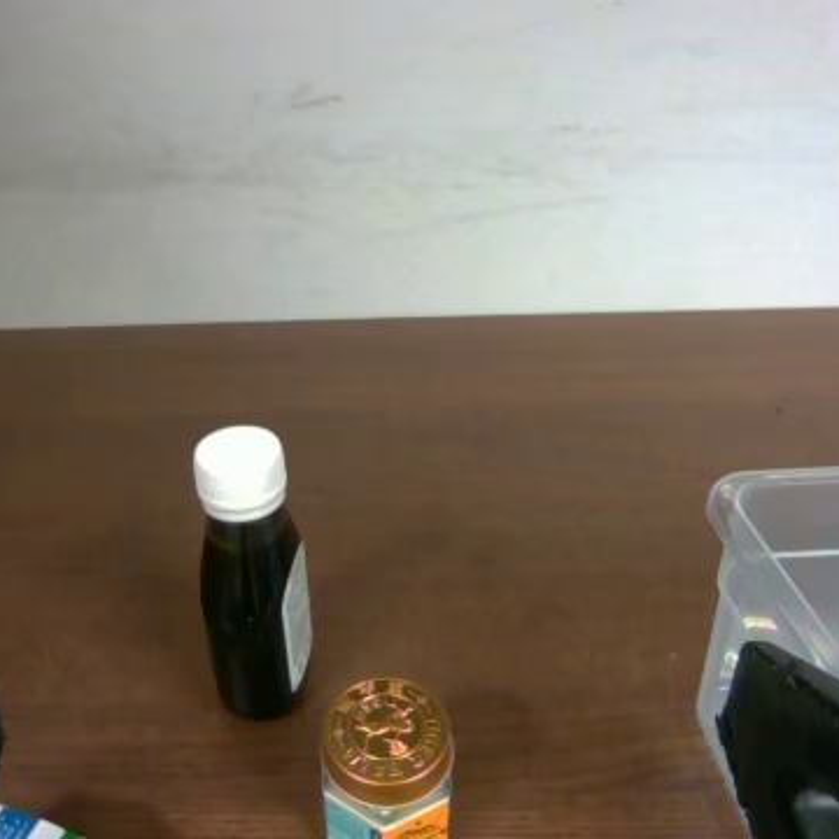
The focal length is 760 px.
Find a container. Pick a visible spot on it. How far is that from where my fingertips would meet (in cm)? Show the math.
Where the fingertips would meet: at (359, 689), depth ≈ 9.5 cm
Container: at (390, 737), depth ≈ 22.5 cm
Ahead = object depth − fingertip depth = 22.5 − 9.5 = 13.0 cm
Right of the fingertips ≈ 0.8 cm
Down from the fingertips ≈ 6.1 cm
Distance = √(ahead² + right² + down²) = √(13.0² + 0.8² + 6.1²) = 14.4 cm
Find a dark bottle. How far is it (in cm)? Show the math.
Position in the image: (255, 572)
Edges: (201, 576), (306, 568)
Span in pixels = √((306 − 201)² + (576 − 568)²) = 105 px
Real span ≈ 3.8 cm
Depth = focal length × real span / span in pixels = 760 × 3.8 / 105 = 27.5 cm
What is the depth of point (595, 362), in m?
0.544
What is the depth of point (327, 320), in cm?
62.1
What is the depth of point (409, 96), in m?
0.534
